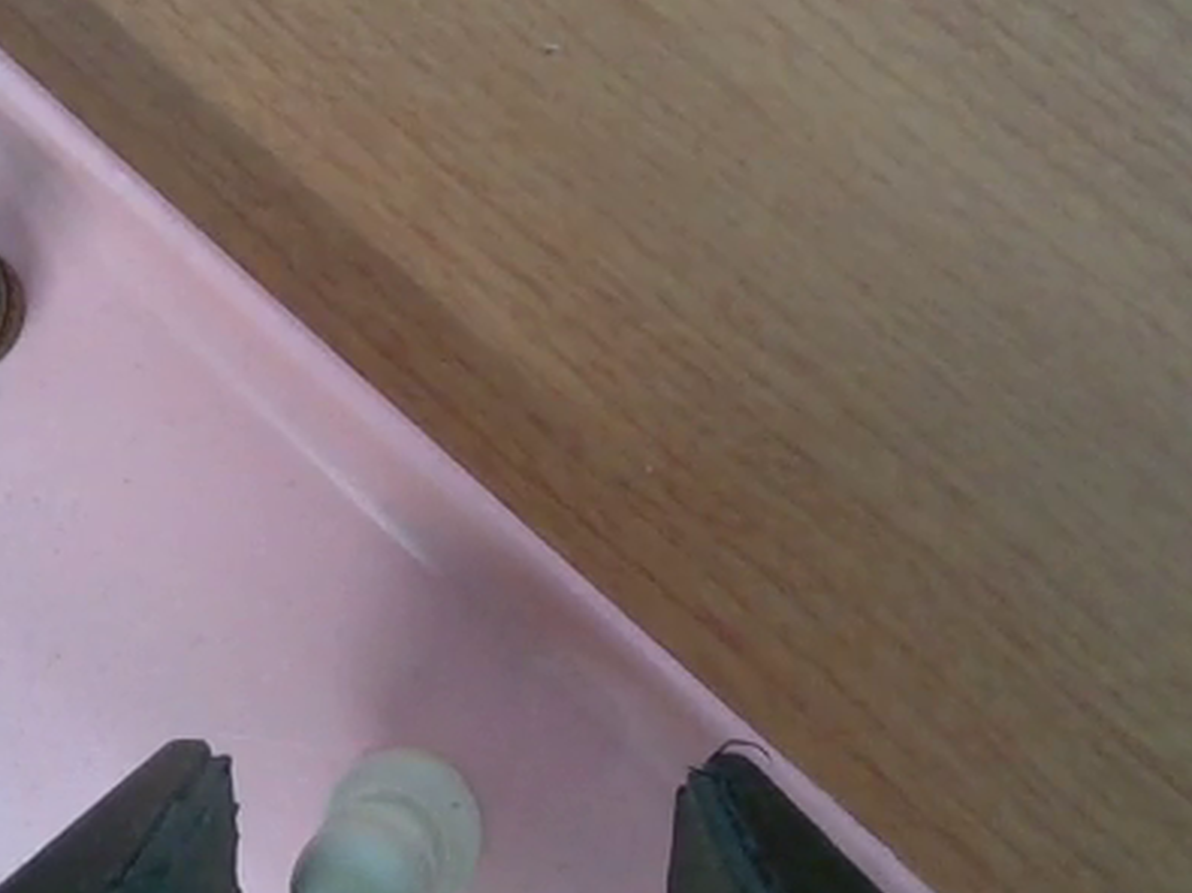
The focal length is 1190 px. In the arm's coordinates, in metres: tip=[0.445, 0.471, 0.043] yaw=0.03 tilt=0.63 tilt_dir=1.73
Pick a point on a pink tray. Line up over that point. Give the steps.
Pink tray: pixel (152, 535)
Spot straight below the gripper: (487, 779)
Error right in the image ≈ -0.035 m
Error up in the image ≈ 0.024 m
Image right, in the arm's axes = (cos(yaw), sin(yaw)) = (cos(0.03), sin(0.03)) = (1.000, 0.030)
Image up, in the arm's axes = (-sin(yaw), cos(yaw)) = (-0.030, 1.000)
Move = error right × image right + error up × image up = -0.035 × (1.000, 0.030) + 0.024 × (-0.030, 1.000) = (-0.036, 0.023) m
New position = tip + move = (0.445, 0.471) + (-0.036, 0.023) = (0.409, 0.494) m
Length of the move = √((-0.036)² + 0.023²) = 0.043 m
Lined up before the move (within 0.02 m)? 0.043 ≥ 0.02, so no
